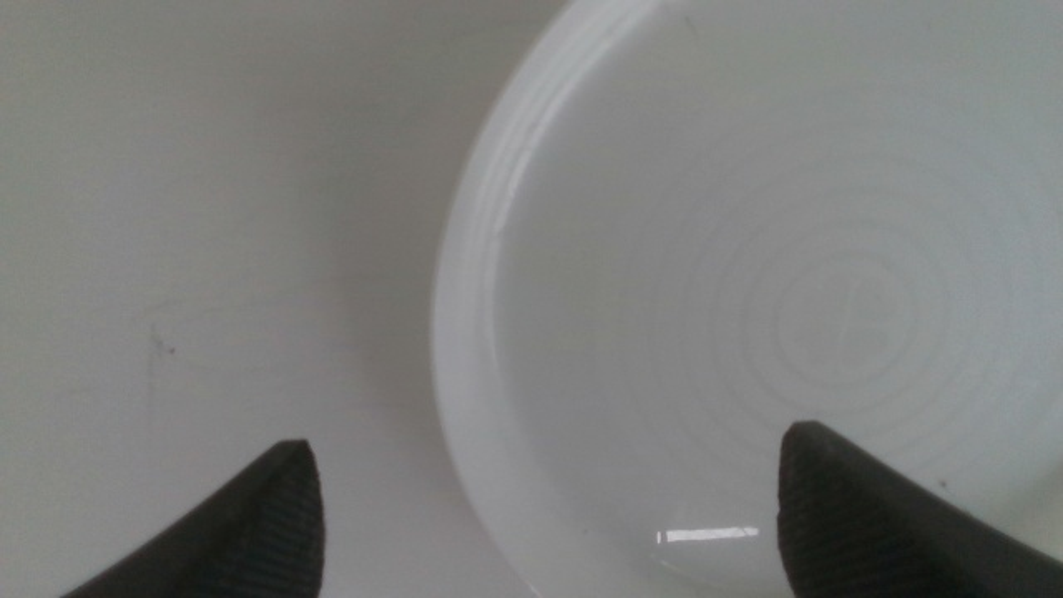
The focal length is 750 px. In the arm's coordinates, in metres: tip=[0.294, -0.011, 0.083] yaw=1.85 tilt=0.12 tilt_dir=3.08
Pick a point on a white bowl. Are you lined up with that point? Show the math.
White bowl: pixel (754, 241)
Going straight down, the gripper lands at: (538, 370)
Offset right in the picture ≈ 0.049 m
Offset up in the picture ≈ 0.029 m
Picture right, in the arm's axes = (cos(yaw), sin(yaw)) = (cos(1.85), sin(1.85)) = (-0.276, 0.961)
Picture up, in the arm's axes = (-sin(yaw), cos(yaw)) = (-0.961, -0.276)
Move = offset right × picture right + offset up × picture up = 0.049 × (-0.276, 0.961) + 0.029 × (-0.961, -0.276) = (-0.041, 0.039) m
Target = tip + move = (0.294, -0.011) + (-0.041, 0.039) = (0.253, 0.028) m
Distance to move = √((-0.041)² + 0.039²) = 0.057 m
Lined up (within 0.02 m)? 0.057 ≥ 0.02, so no
